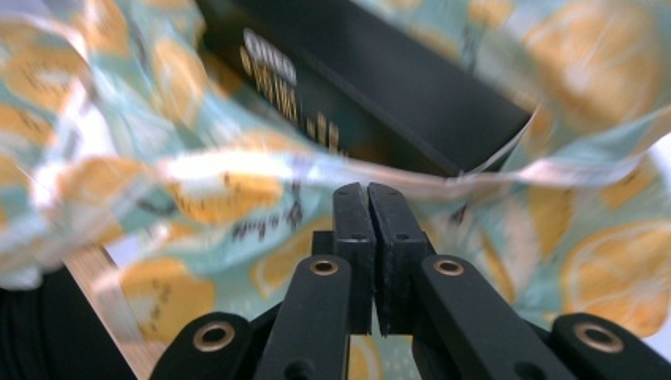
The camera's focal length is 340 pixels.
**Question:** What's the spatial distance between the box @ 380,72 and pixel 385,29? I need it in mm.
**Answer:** 29 mm

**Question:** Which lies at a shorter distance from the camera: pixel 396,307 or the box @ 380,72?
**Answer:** pixel 396,307

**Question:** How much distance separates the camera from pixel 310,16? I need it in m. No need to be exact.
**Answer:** 0.15 m

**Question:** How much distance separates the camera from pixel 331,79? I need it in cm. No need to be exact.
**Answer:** 14 cm

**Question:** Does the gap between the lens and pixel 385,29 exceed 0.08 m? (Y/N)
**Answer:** Y

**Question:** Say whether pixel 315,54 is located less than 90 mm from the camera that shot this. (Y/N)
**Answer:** N

